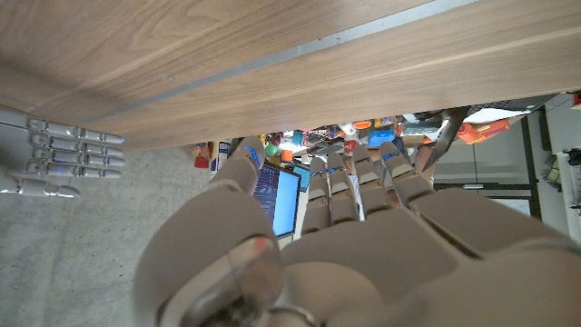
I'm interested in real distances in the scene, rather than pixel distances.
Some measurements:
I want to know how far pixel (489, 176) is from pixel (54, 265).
The straight-line distance between pixel (489, 176) and pixel (54, 265) is 2.586 meters.

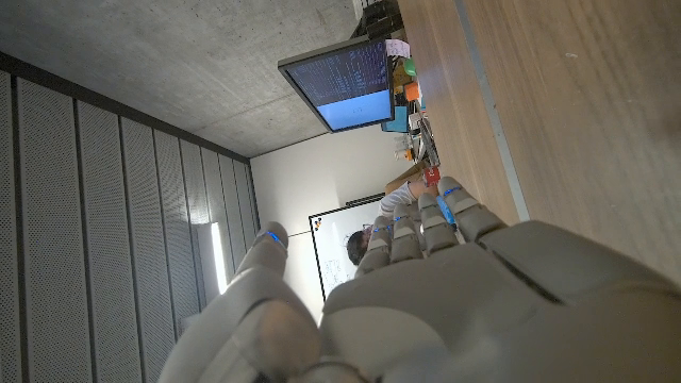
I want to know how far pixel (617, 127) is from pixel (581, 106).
The straight-line distance between pixel (617, 127) and pixel (581, 106) is 0.023 meters.

